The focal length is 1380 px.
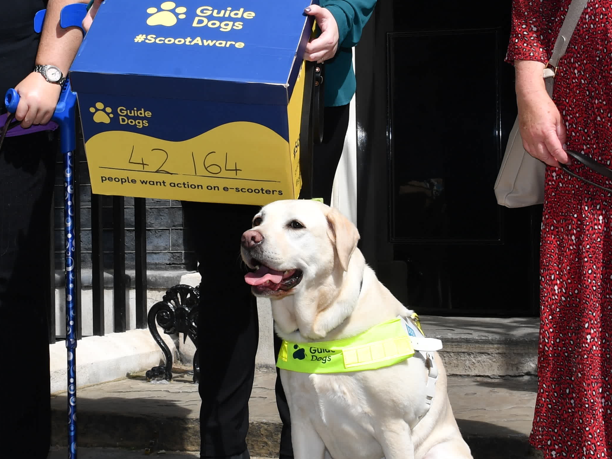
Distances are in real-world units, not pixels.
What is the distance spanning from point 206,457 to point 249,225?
1.96ft

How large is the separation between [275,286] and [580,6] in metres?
0.98

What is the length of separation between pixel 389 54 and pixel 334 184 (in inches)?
21.3

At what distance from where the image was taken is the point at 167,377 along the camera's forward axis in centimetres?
492

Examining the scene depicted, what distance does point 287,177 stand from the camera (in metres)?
3.09

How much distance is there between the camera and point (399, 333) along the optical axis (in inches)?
121

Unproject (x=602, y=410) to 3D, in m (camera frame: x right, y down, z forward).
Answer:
(0.68, 0.42, 3.26)

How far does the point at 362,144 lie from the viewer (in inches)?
206

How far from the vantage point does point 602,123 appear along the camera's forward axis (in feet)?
10.5

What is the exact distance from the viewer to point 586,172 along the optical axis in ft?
10.6

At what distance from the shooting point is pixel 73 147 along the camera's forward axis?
3803 mm

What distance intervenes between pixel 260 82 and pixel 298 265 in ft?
1.30

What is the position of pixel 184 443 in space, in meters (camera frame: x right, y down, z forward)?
(-0.38, 0.66, 4.38)

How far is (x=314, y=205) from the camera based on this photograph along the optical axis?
2994 mm

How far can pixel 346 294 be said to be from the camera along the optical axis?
9.97 ft

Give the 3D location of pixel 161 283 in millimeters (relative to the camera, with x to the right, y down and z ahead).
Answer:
(-558, 206, 5367)

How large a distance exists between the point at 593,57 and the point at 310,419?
3.44 ft

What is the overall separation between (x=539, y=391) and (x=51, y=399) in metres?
1.75
